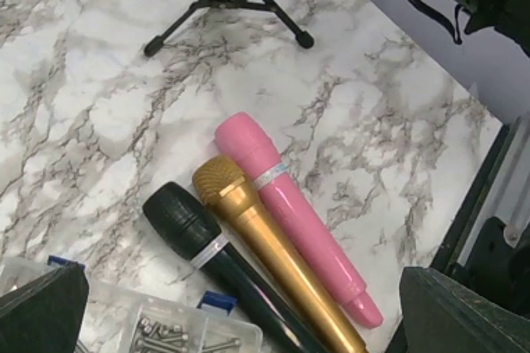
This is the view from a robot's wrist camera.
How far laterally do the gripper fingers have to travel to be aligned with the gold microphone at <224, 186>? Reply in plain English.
Roughly 3.1 centimeters left.
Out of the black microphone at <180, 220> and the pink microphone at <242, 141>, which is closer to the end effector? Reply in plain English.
The black microphone, it's closer.
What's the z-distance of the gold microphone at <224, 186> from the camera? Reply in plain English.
Depth: 46.4 centimeters.
